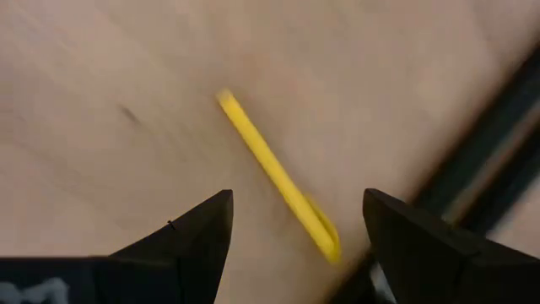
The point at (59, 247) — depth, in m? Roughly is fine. 0.15 m, roughly.
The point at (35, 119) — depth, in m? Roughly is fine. 0.14 m, roughly.
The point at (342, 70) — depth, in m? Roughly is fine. 0.18 m, roughly.
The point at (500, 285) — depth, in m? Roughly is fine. 0.05 m, roughly.
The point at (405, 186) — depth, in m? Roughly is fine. 0.21 m, roughly.
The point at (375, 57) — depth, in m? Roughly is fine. 0.18 m, roughly.
